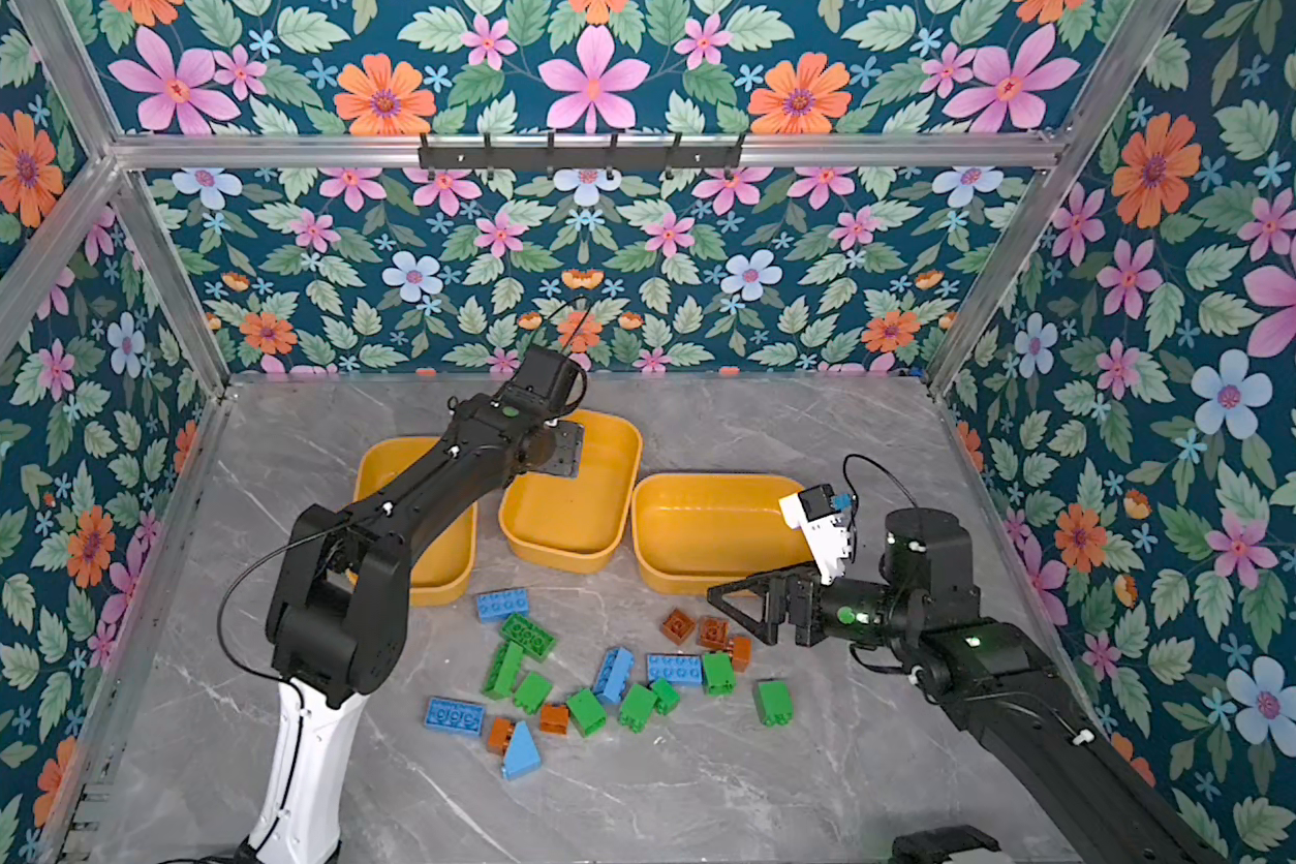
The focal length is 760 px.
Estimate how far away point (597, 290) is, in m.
1.13
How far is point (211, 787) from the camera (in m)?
0.84
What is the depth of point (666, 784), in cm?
83.7
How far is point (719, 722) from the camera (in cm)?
88.0
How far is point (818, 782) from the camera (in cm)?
83.8
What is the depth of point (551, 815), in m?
0.82
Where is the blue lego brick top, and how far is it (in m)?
(497, 606), 0.956 m
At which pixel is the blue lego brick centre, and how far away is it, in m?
(613, 674), 0.881 m
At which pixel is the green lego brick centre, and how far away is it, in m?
(716, 667), 0.896 m
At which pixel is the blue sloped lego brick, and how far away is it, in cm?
(521, 759), 83.0 cm
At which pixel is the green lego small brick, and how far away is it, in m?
(638, 701), 0.869 m
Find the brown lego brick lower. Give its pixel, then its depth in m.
(555, 717), 0.875 m
